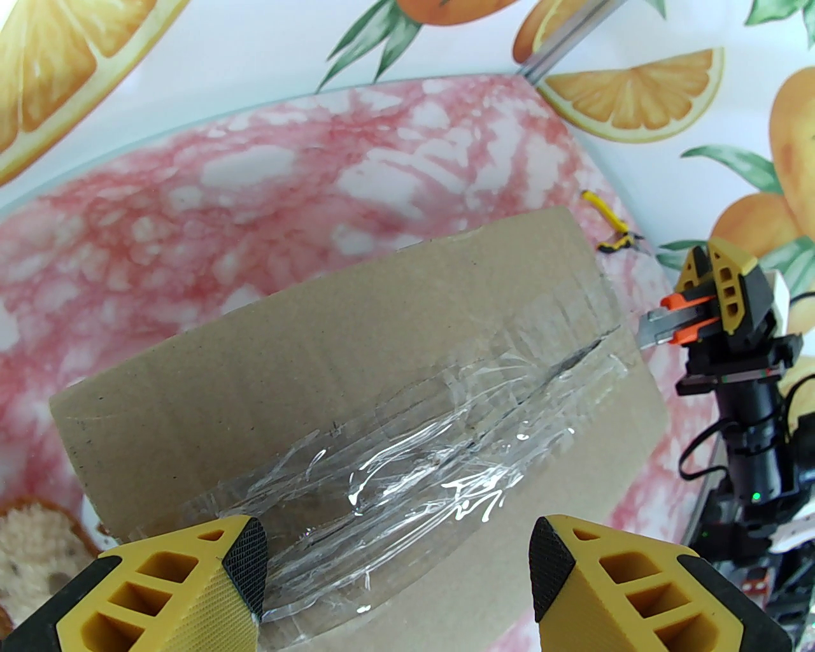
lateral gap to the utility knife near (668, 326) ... 0.164 meters right
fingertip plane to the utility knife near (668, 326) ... 0.117 meters
